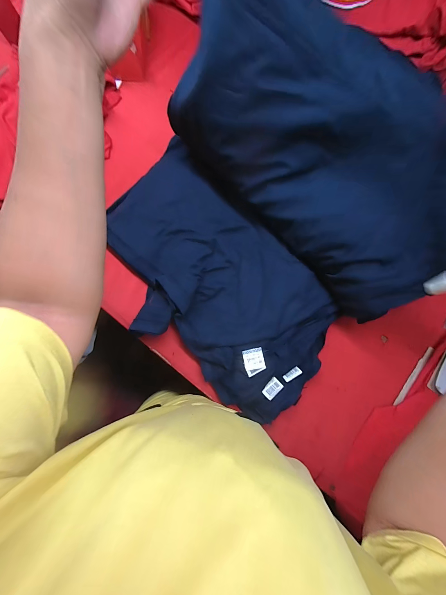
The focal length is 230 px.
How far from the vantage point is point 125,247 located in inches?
17.08

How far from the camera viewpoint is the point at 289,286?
398 mm

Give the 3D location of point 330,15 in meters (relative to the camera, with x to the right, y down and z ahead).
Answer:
(0.115, -0.303, 0.249)

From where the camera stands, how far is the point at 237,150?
34.5 cm

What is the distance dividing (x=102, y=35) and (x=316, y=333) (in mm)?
438

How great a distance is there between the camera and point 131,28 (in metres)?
0.19

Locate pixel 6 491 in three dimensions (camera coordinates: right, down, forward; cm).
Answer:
(-12.3, 11.0, 13.1)

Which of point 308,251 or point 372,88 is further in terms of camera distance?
point 308,251

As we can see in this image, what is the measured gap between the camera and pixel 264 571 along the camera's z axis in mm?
158

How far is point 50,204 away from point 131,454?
0.689 feet

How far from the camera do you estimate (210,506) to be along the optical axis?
18.2cm

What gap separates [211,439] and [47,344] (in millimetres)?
183

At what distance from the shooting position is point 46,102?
0.16 metres

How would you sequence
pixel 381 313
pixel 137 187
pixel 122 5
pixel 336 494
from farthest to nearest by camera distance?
pixel 137 187, pixel 336 494, pixel 381 313, pixel 122 5

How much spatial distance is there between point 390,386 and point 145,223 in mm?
554

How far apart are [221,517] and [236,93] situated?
0.44 meters

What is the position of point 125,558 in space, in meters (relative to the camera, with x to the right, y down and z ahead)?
(-0.059, 0.158, 0.140)

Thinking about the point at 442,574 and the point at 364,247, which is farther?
the point at 364,247

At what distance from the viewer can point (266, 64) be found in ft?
0.85

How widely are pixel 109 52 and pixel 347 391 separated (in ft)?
1.79

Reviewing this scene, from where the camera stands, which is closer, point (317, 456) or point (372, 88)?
point (372, 88)

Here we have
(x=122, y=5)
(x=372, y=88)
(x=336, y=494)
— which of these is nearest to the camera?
(x=122, y=5)

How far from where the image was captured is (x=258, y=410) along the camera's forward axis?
0.39m
